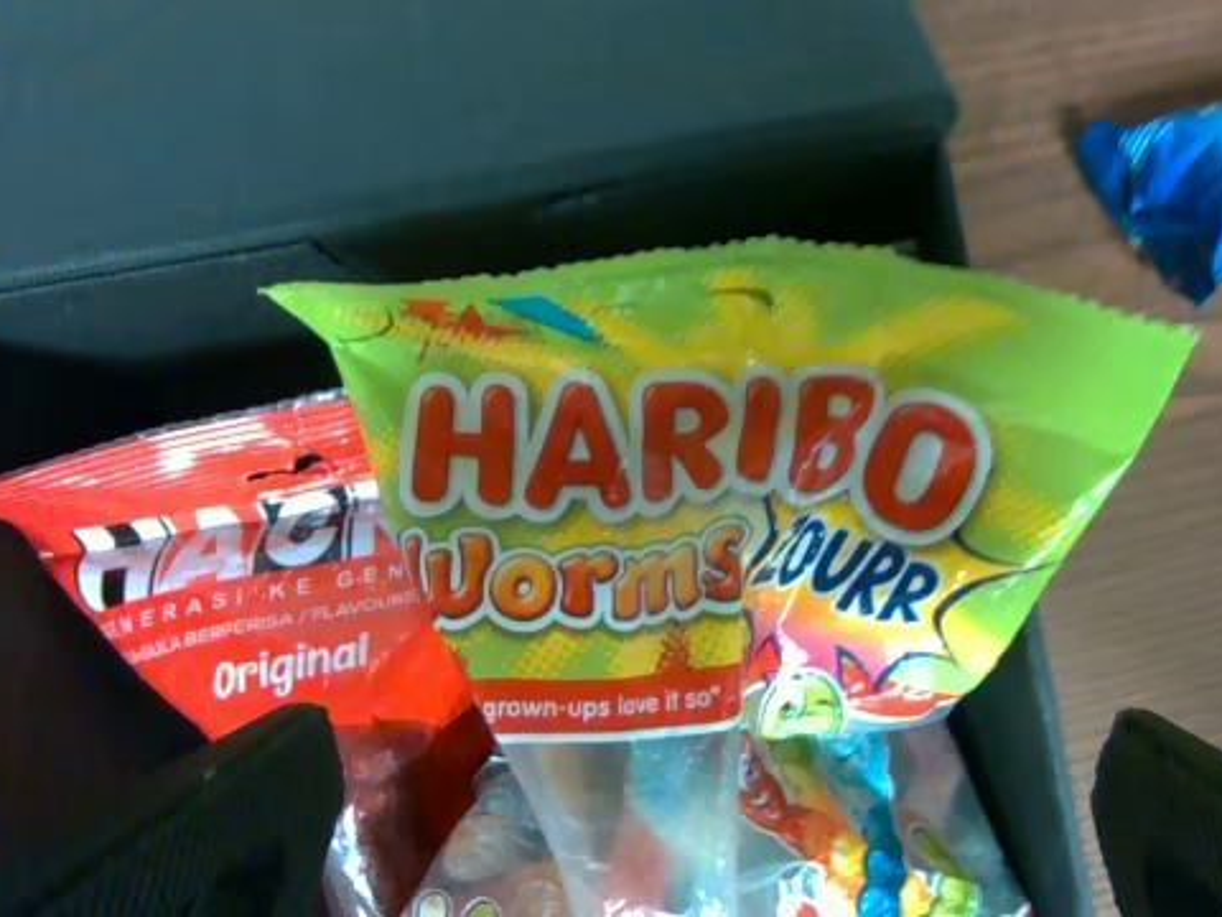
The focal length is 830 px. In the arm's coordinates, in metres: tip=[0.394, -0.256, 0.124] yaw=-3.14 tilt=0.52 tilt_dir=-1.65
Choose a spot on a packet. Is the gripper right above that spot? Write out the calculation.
Packet: at (204, 526)
Where the gripper would land: (692, 678)
Offset right in the image ≈ -0.098 m
Offset up in the image ≈ 0.023 m
Image right, in the arm's axes = (cos(yaw), sin(yaw)) = (cos(-3.14), sin(-3.14)) = (-1.000, -0.002)
Image up, in the arm's axes = (-sin(yaw), cos(yaw)) = (0.002, -1.000)
Move = offset right × image right + offset up × image up = -0.098 × (-1.000, -0.002) + 0.023 × (0.002, -1.000) = (0.098, -0.023) m
Target = tip + move = (0.394, -0.256) + (0.098, -0.023) = (0.492, -0.279) m
Length of the move = √(0.098² + (-0.023)²) = 0.101 m
Lined up (within 0.02 m)? 0.101 ≥ 0.02, so no
